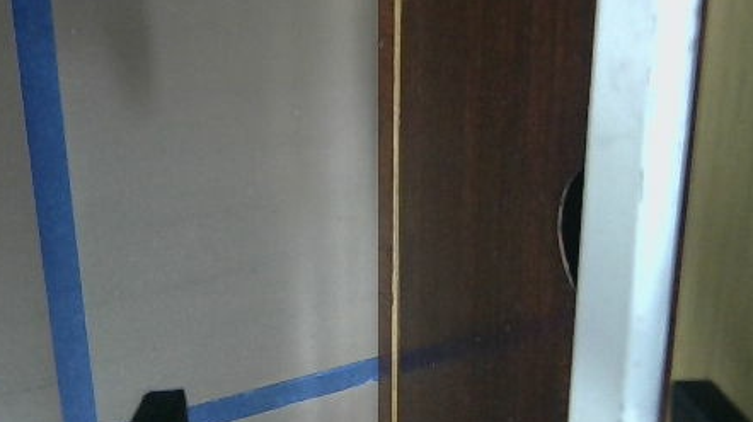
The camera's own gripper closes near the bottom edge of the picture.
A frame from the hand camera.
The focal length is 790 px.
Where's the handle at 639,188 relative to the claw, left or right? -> right
